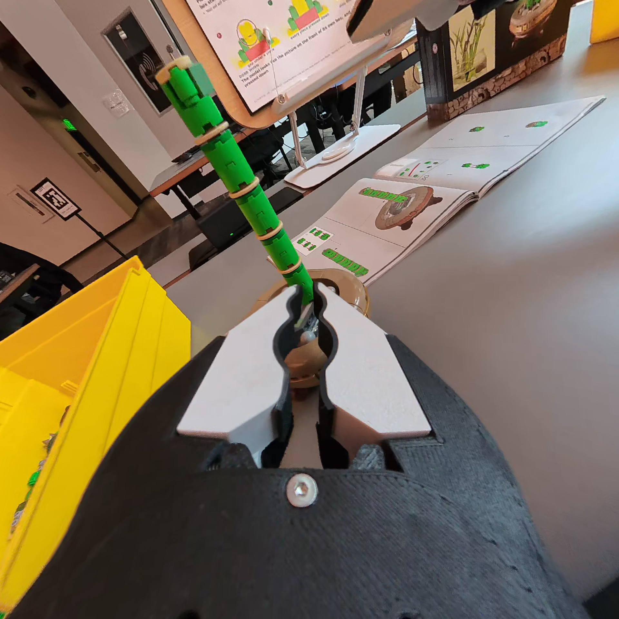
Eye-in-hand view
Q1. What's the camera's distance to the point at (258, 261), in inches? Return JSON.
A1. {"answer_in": 15.1}

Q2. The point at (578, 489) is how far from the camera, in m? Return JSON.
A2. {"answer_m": 0.111}

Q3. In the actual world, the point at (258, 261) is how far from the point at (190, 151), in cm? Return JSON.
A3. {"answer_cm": 185.1}

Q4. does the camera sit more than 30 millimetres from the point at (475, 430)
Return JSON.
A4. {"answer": true}

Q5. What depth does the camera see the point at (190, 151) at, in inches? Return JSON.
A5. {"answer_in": 69.3}

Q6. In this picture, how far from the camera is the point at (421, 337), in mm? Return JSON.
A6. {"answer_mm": 190}

